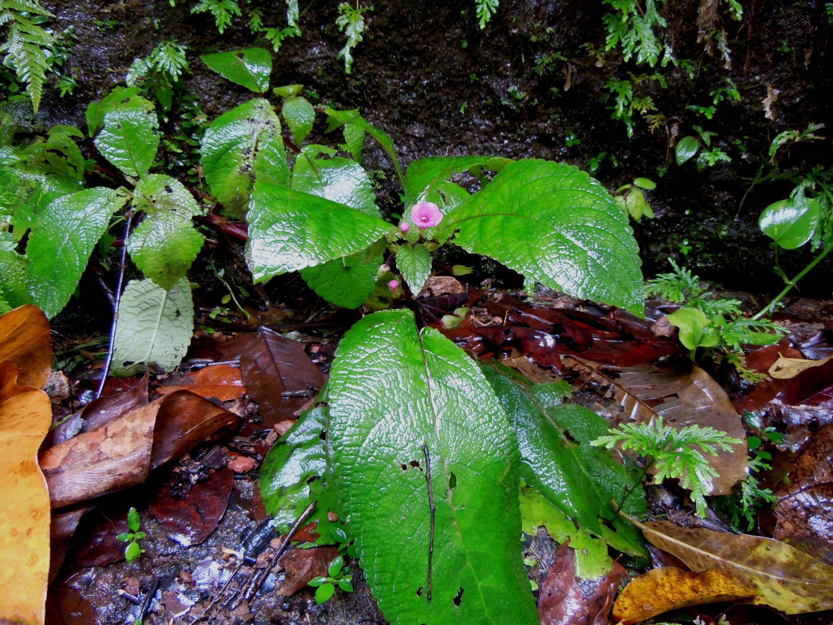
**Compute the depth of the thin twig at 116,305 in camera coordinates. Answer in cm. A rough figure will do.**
Approximately 30cm.

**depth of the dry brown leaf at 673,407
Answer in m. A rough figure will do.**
The dry brown leaf at 673,407 sits about 0.27m away.

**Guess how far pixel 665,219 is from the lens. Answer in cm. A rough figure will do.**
Depth: 41cm.

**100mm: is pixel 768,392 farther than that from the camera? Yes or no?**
yes

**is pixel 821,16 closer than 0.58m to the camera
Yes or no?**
yes

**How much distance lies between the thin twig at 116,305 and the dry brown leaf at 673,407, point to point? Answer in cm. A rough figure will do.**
They're about 32cm apart.

